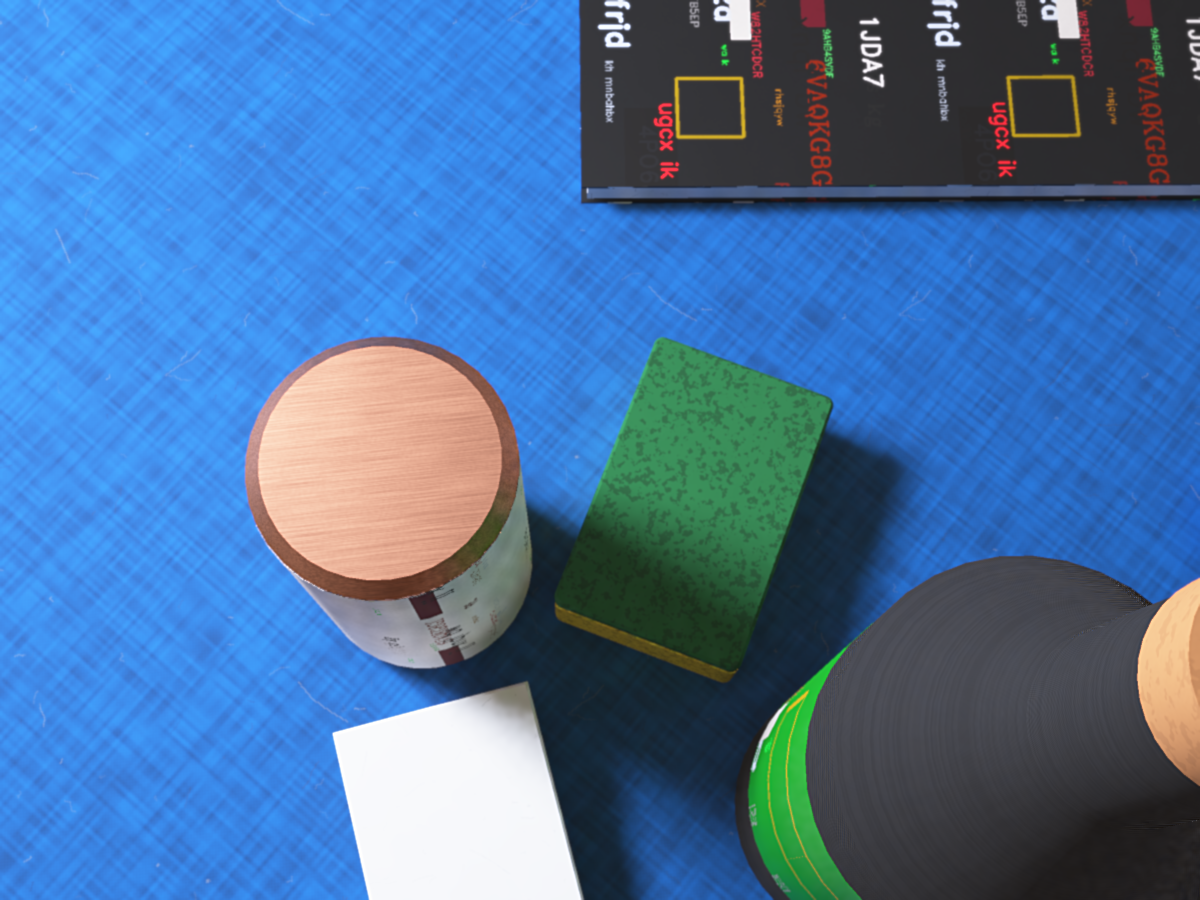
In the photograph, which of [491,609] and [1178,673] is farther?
[491,609]

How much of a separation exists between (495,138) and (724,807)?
0.767 ft

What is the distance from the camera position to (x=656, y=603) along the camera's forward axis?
456 mm

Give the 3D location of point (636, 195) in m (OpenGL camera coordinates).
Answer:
(0.012, 0.085, -0.521)

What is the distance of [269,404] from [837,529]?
198mm

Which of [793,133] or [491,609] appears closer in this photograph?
[491,609]

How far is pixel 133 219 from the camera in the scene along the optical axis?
51.9 centimetres

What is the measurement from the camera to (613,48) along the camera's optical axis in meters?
0.525

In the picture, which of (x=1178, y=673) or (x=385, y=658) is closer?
(x=1178, y=673)

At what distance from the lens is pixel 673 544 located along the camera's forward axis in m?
0.461

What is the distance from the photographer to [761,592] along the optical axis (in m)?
0.457

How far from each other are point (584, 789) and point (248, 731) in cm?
10.4

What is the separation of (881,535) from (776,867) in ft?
0.415

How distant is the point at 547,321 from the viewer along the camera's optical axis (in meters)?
0.511

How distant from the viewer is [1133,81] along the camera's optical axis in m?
0.525

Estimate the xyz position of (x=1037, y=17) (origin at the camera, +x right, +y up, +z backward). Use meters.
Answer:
(0.149, 0.148, -0.531)

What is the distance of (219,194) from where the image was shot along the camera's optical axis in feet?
1.713

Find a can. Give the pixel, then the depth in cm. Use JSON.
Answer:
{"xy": [395, 498], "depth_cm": 36.9}
